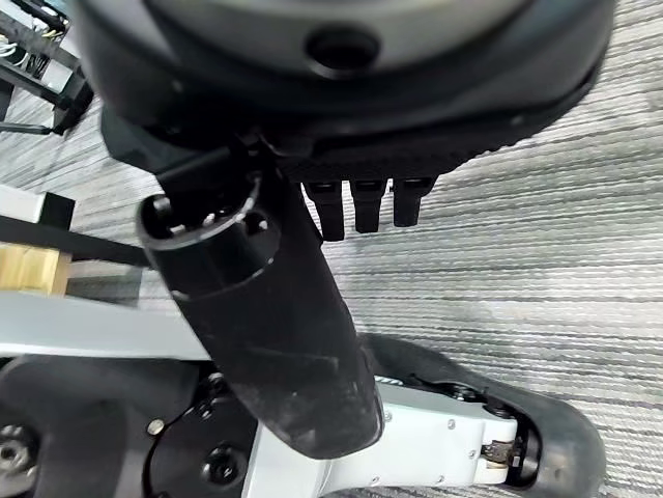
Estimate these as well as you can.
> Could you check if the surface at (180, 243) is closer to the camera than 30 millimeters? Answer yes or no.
no
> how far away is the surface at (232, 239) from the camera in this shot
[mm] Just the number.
61
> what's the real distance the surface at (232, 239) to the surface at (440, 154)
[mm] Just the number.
45
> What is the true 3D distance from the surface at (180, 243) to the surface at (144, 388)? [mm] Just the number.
60
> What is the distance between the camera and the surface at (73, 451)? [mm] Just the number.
86
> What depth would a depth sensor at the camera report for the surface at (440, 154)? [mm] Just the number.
63
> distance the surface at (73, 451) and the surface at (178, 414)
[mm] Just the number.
27
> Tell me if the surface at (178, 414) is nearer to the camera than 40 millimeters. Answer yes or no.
no
